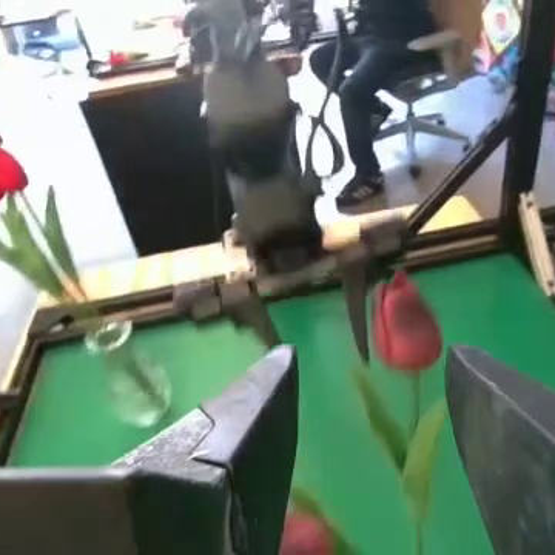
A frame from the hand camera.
1. How much further along its pointing direction must the tool tip go to reach the level of the red flower at (404, 326) in centimeters?
About 11.9 cm
2. How far must the arm move sideways so the gripper is aligned with the red flower at (404, 326) in centimeters?
2.7 cm right
